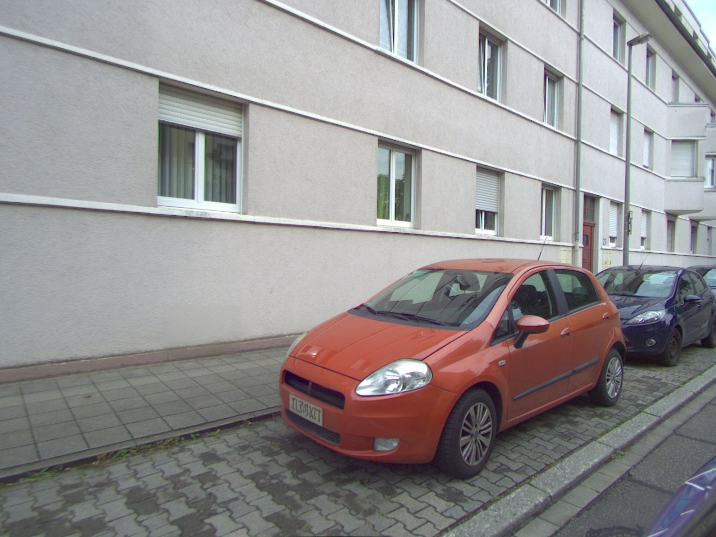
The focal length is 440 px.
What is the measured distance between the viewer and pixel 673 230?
19989mm

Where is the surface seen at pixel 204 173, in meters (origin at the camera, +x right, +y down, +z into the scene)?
(-2.21, -1.30, 6.28)

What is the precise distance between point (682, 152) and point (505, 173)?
1337 centimetres

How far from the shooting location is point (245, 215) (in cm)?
607

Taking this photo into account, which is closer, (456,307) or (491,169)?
(456,307)

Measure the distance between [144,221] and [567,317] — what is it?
4.66 metres

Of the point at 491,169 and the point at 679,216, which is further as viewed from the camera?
the point at 679,216

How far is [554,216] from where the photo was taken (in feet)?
41.8

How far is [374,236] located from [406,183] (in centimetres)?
178

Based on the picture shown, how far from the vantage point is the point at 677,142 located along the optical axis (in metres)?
19.1

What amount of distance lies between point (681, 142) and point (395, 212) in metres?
16.8

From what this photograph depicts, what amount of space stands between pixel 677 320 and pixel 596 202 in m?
8.85

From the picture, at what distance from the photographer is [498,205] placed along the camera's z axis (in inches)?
420

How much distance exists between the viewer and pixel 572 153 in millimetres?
12882

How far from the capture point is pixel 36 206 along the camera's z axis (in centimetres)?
449

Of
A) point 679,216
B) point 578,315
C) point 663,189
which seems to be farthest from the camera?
point 679,216

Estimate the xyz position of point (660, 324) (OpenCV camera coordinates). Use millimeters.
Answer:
(4347, 768, 6571)

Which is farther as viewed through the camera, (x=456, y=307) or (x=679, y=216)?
(x=679, y=216)

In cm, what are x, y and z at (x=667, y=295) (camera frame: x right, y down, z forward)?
(563, 47, 831)

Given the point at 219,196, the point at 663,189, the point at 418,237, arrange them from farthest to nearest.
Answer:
the point at 663,189, the point at 418,237, the point at 219,196

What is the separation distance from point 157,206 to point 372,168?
3708mm

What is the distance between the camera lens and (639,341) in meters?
6.53

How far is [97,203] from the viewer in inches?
191
